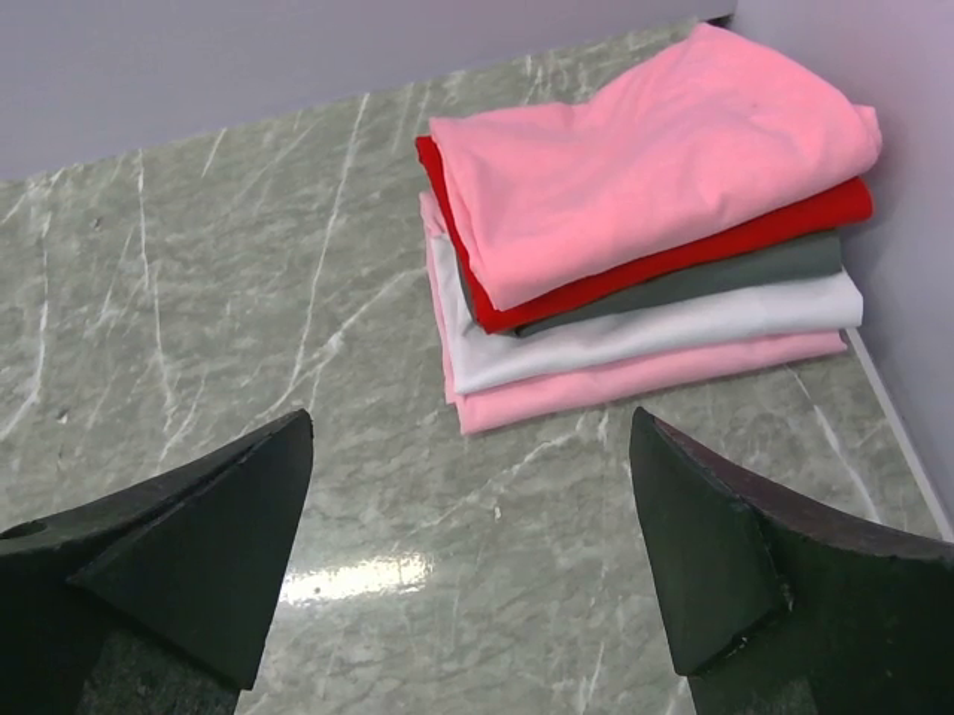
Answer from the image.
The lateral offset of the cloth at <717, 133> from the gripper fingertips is 14.4 centimeters right.
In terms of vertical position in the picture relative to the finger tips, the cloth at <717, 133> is further up.
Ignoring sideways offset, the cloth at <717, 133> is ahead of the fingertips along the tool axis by 25.2 centimeters.
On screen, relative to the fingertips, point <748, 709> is lower.
